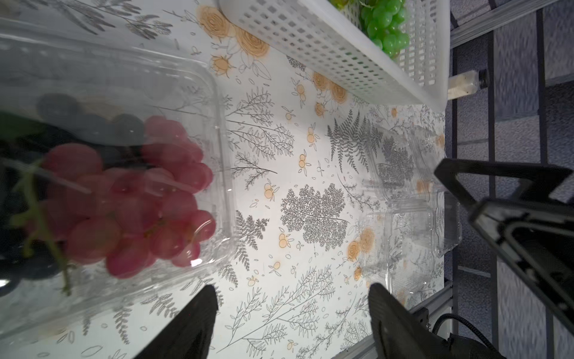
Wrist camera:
Any idea how far the floral tablecloth seen at 264,124 is from the spot at pixel 300,147, in m? Answer: 0.057m
Any idea how far the spot at pixel 220,229 is from the spot at pixel 379,65, in m? Answer: 0.213m
Any idea how far the spot at pixel 96,314 is from the spot at pixel 85,298, in m? Answer: 0.014m
Any idea how far the spot at pixel 173,323 is from the spot at pixel 359,22, in m? Answer: 0.423m
